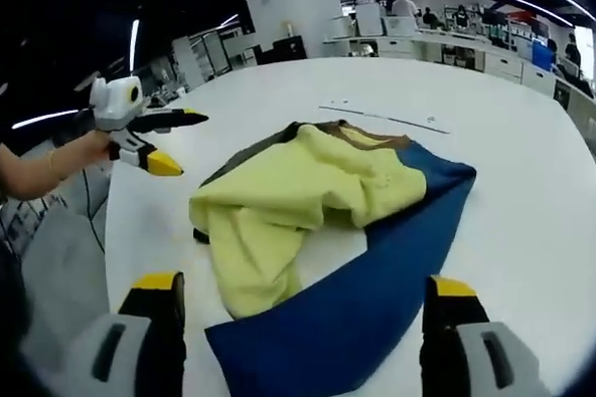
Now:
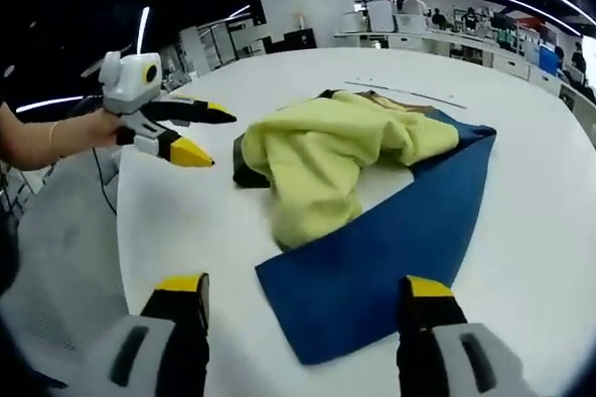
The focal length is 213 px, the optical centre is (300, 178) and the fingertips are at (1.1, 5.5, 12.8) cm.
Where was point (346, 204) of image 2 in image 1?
[274, 287]
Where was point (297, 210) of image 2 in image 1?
[229, 290]
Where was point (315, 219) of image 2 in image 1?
[244, 300]
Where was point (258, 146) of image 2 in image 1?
[201, 216]
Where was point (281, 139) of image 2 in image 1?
[220, 212]
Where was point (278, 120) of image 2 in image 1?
[216, 193]
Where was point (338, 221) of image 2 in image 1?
[266, 303]
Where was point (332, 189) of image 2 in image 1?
[258, 274]
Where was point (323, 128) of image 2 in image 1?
[257, 202]
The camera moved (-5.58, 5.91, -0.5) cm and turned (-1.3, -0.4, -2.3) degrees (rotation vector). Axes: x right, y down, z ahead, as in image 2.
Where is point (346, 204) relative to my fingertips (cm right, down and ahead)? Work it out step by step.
In image 1: (274, 287)
Lens distortion: too large to triangulate
Depth by eye ≈ 15.0 cm
Right of the camera ≈ 3.4 cm
Down from the camera ≈ 1.9 cm
From the fingertips = (right, down, depth) - fingertips = (3.4, 1.9, 15.0) - (1.1, 5.5, 12.8) = (2.3, -3.6, 2.2) cm
If I closed now, would that point be between the fingertips? no
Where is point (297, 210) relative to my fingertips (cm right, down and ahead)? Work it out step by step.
In image 1: (229, 290)
Lens distortion: too large to triangulate
Depth by eye ≈ 15.0 cm
Right of the camera = (x - centre x) × depth / focal length = (297 - 300) × 15.0 / 213 = -0.2 cm
Down from the camera = (y - centre y) × depth / focal length = (210 - 178) × 15.0 / 213 = 2.3 cm
From the fingertips = (right, down, depth) - fingertips = (-0.2, 2.3, 15.0) - (1.1, 5.5, 12.8) = (-1.3, -3.2, 2.2) cm
If I closed now, would that point be between the fingertips? no
